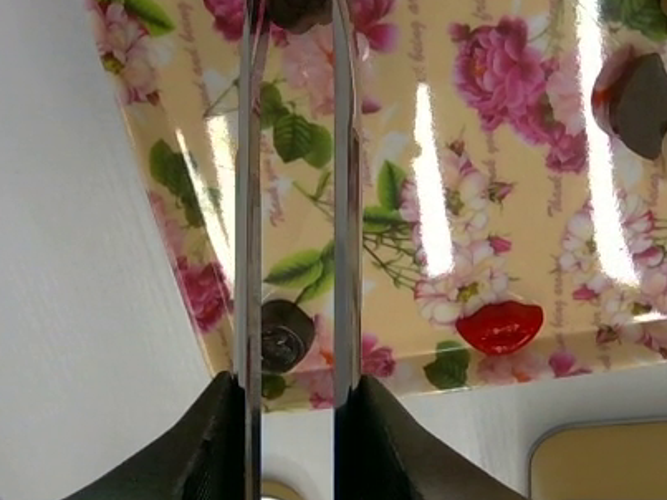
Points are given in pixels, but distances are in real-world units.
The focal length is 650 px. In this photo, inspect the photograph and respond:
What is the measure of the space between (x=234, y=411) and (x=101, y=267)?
0.166 metres

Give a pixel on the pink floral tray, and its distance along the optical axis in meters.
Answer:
[508,158], 0.234 meters

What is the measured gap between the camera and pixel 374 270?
10.03 inches

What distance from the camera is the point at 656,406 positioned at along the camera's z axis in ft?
0.905

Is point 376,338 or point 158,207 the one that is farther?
point 376,338

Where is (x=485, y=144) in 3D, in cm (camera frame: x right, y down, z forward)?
(5.3, -3.6, 23.3)

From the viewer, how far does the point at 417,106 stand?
22.9 centimetres

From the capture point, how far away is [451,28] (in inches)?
8.60

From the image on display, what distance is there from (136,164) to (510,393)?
180 mm

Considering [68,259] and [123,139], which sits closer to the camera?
[123,139]

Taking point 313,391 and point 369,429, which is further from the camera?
point 313,391

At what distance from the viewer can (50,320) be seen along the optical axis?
0.900ft

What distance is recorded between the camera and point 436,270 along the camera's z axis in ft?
0.831

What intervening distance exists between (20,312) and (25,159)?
69 mm

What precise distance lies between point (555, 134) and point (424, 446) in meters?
0.162

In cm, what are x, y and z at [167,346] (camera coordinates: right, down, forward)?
(-7.2, 4.2, 27.6)

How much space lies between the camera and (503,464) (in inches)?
11.53

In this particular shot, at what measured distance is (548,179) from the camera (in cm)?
23.7
